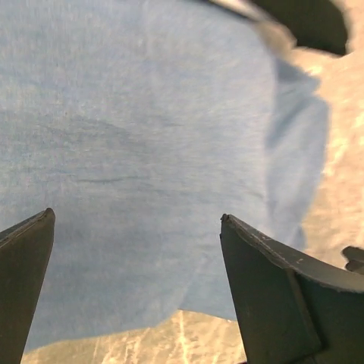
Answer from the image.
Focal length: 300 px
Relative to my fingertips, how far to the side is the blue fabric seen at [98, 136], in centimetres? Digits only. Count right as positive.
-5.4
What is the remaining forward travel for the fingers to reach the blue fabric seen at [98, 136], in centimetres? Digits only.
17.2
